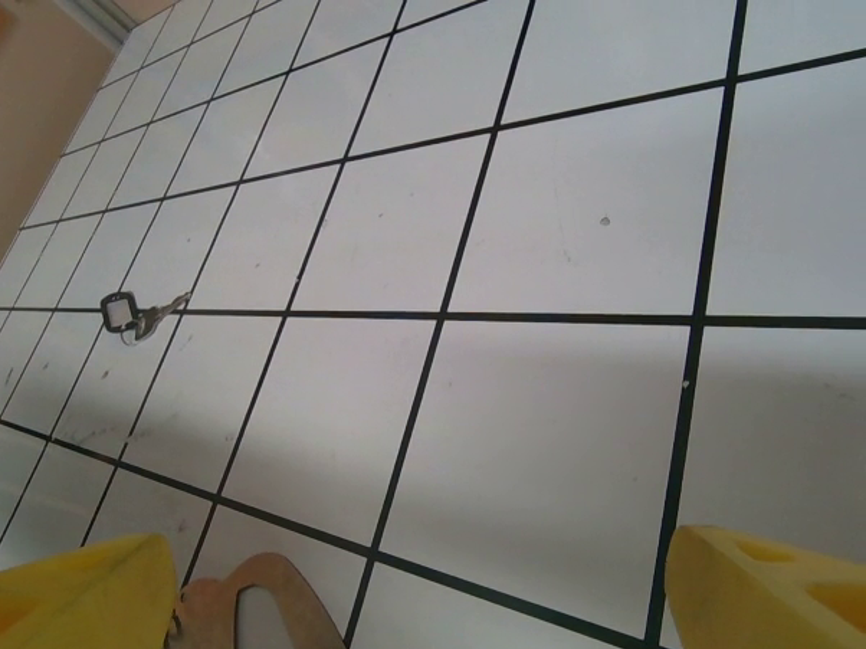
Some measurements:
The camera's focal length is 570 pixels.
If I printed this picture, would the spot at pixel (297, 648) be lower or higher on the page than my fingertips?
Lower

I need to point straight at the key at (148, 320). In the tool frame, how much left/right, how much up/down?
Left by 0.175 m and down by 0.079 m

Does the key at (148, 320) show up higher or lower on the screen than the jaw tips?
Higher

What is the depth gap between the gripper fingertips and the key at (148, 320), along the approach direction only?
Around 0.281 m

